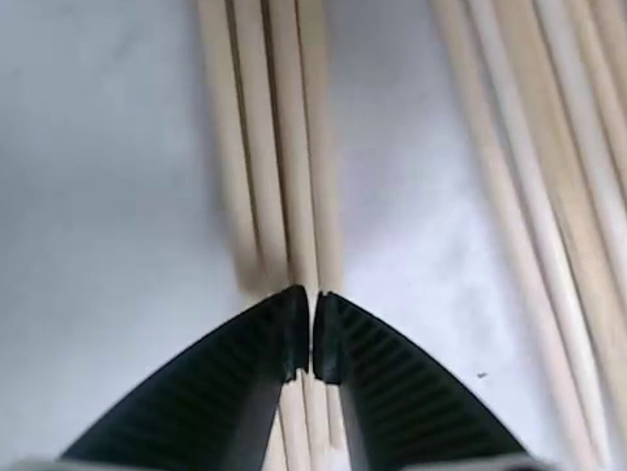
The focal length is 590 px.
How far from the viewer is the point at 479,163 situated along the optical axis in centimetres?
13.5

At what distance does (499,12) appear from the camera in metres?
0.12

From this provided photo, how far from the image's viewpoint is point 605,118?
131 mm

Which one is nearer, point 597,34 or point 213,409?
point 213,409

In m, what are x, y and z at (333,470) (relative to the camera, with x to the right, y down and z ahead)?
(0.005, 0.057, 0.146)

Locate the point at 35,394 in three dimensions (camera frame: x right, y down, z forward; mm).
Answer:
(-66, 38, 144)

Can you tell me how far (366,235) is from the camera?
0.14m

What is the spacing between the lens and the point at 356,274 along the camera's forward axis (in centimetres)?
13.9

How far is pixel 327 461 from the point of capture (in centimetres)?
14.6

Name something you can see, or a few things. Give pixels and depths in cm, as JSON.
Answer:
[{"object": "white table", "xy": [50, 157], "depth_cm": 13.1}]

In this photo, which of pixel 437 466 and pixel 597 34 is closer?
pixel 437 466

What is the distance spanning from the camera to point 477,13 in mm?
126

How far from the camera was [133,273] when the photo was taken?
0.14 m

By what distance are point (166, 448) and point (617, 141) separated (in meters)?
0.11

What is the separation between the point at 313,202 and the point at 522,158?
4.9cm

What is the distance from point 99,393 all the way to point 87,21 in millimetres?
85
